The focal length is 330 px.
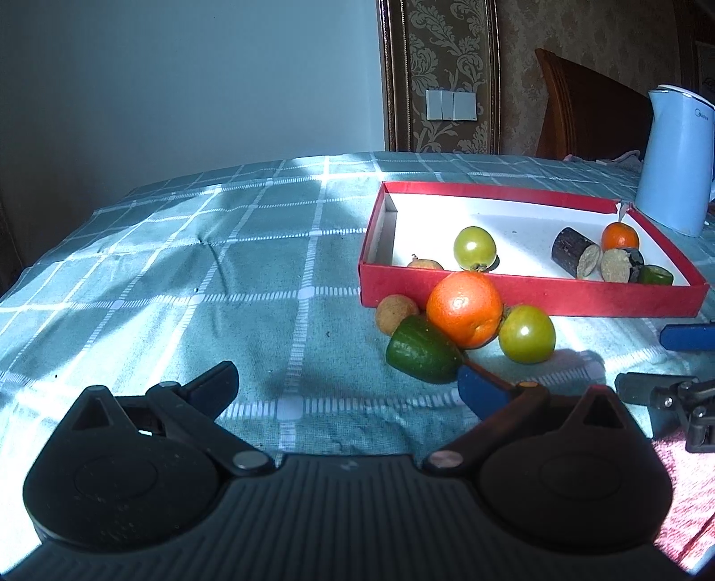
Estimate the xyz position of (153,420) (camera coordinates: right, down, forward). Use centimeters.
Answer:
(-5.9, 4.1, 8.1)

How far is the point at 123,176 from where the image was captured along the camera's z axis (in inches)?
28.91

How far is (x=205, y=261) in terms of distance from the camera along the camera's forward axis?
0.302m

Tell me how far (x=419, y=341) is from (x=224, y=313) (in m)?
0.143

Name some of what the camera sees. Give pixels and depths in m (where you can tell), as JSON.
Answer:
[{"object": "wooden chair", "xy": [586, 111], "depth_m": 0.895}, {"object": "green tomato", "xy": [474, 248], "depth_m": 0.236}, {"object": "red tray", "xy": [531, 293], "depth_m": 0.191}, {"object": "pink cloth", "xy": [683, 491]}, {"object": "light blue kettle", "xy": [674, 159]}, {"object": "dark green fruit", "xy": [422, 351], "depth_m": 0.158}]

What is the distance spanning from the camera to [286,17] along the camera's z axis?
0.647 metres

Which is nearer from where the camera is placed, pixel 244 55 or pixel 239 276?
pixel 239 276

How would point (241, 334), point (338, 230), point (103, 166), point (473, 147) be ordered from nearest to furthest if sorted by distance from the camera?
point (241, 334) < point (338, 230) < point (103, 166) < point (473, 147)

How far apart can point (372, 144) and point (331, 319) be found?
30.93 inches

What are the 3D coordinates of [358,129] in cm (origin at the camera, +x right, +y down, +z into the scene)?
(2.6, -42.2, 85.4)

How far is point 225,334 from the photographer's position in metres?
0.210

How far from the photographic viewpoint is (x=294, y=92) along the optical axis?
76.5cm

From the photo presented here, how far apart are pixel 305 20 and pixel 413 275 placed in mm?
832

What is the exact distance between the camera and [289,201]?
429 millimetres

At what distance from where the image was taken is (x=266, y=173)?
572 millimetres

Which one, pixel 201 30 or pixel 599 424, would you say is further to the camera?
pixel 201 30

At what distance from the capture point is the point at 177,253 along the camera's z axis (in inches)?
12.57

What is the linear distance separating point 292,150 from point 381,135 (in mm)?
247
